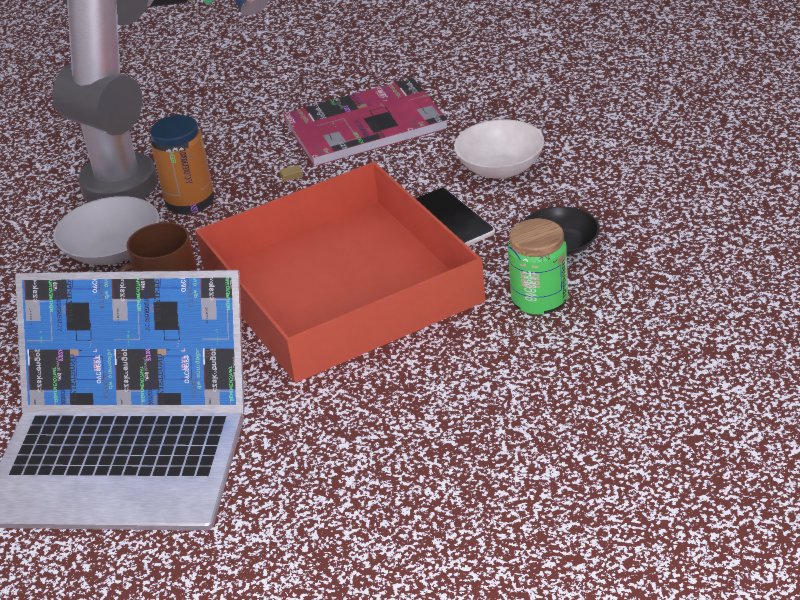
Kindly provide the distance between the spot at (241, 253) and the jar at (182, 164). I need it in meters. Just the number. 0.18
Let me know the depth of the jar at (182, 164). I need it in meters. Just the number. 2.32
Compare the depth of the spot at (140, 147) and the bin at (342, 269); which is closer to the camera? bin at (342, 269)
